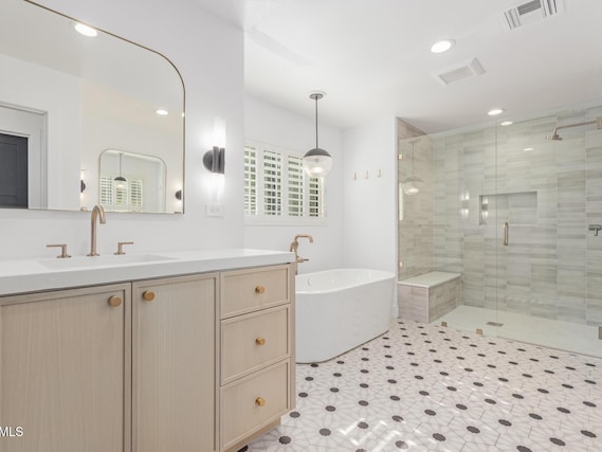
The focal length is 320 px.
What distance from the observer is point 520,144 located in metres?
3.82

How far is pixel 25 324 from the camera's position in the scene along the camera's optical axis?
35.3 inches

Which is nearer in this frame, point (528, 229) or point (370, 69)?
point (370, 69)

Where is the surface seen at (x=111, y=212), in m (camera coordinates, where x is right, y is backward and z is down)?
(-0.99, -1.61, -0.07)

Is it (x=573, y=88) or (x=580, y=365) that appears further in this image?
(x=573, y=88)

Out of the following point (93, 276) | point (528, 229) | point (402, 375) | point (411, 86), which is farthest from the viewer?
point (528, 229)

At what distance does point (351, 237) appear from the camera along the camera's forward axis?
14.2ft

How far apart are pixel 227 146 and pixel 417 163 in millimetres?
2952

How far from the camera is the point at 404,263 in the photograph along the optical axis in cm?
409

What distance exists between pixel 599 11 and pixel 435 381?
8.65ft

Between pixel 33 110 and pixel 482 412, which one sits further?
pixel 482 412

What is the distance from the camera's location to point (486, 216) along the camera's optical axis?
13.2 feet

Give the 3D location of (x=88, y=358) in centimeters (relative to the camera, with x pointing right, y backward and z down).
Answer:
(-70, -101, 44)

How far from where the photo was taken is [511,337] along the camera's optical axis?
11.0 ft

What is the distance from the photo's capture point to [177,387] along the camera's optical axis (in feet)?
4.08

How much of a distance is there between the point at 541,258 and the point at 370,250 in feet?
6.22

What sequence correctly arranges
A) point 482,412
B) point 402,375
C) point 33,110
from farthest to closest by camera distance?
point 402,375 > point 482,412 > point 33,110

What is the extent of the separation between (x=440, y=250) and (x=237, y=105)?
3.44 m

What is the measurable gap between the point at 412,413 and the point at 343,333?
954mm

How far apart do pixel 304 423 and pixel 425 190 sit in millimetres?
3401

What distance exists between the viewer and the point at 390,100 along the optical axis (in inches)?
136

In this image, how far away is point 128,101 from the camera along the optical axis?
5.55 feet

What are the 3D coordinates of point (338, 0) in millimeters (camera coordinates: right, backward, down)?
(219, -1919, -1356)
